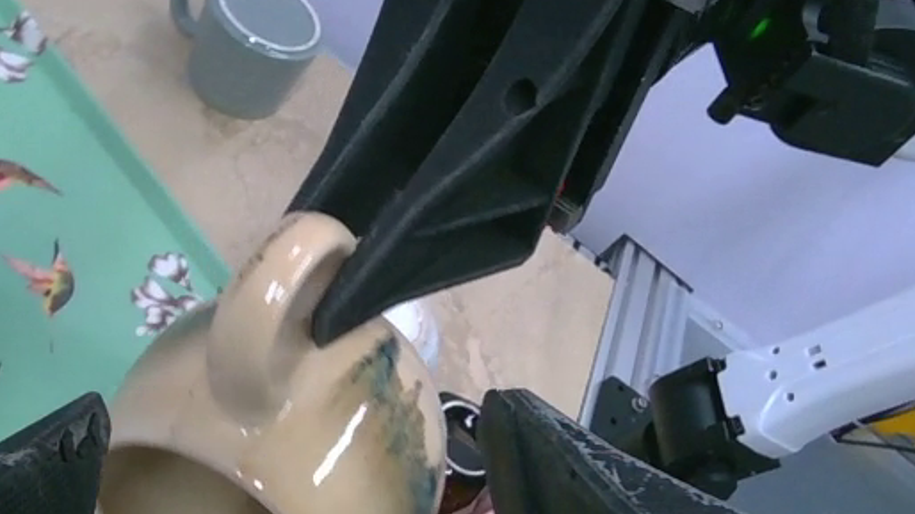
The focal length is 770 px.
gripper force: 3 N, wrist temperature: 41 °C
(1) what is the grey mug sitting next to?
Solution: it's next to the green tray with birds and flowers on it.
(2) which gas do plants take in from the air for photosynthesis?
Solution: carbon dioxide
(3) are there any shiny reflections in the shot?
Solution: yes, there are bright white highlights on the glazed cream surface.
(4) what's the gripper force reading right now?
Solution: the gripper force is 3 N.
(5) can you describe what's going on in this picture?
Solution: a black robot gripper is at the handle of a shiny cream-coloured mug, with a green bird-patterned tray, a grey mug and other robot parts around it.
